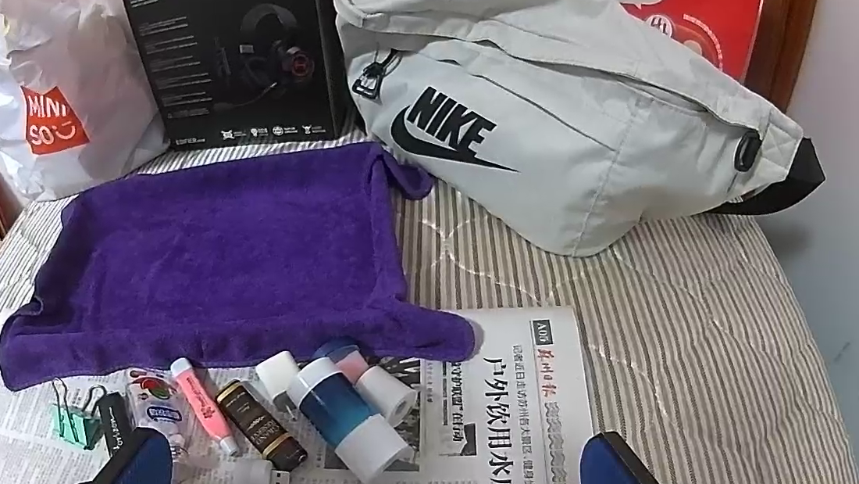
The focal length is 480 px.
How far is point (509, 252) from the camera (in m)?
0.398
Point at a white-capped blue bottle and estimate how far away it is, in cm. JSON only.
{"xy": [360, 435], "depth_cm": 26.7}
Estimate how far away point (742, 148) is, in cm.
27.2
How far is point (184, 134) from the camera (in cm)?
52.9
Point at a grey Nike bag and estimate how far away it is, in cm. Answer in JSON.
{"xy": [529, 93], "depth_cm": 32.8}
